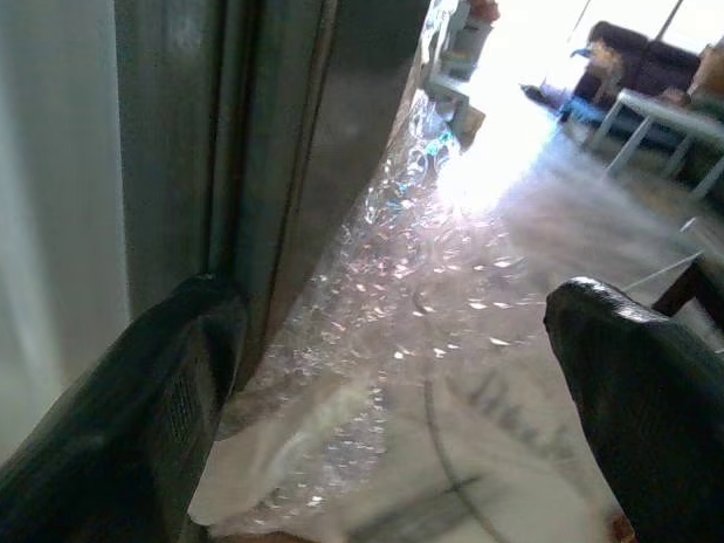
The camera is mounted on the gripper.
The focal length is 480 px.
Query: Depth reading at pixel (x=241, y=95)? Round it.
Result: 7 centimetres.
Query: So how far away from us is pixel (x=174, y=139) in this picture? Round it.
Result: 8 centimetres.
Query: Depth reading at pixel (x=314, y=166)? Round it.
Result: 9 centimetres.
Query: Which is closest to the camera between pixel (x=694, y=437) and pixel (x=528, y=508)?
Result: Pixel (x=694, y=437).
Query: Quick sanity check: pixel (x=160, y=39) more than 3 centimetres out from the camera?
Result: Yep.
